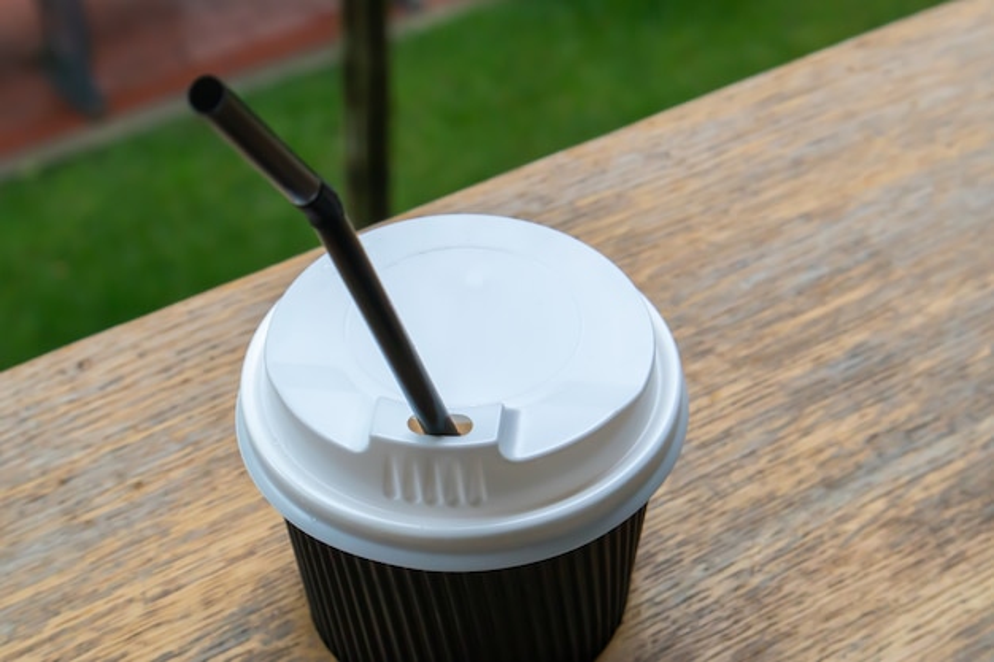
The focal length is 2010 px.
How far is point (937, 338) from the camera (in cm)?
53.7
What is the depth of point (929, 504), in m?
0.494
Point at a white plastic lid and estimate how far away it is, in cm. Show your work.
Position in the image: (494, 370)
Edges: (240, 424), (681, 377)
Span in the image = √((681 - 240)² + (424 - 377)²) = 443 px
Physical span ≈ 9.1 cm
Depth = focal length × physical span / span in the image = 2010 × 9.1 / 443 = 41.3 cm
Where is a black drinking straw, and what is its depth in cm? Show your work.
Position in the image: (329, 235)
Edges: (211, 76), (456, 432)
Span in the image = √((456 - 211)² + (432 - 76)²) = 432 px
Physical span ≈ 7.9 cm
Depth = focal length × physical span / span in the image = 2010 × 7.9 / 432 = 36.8 cm
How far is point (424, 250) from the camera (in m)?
0.438
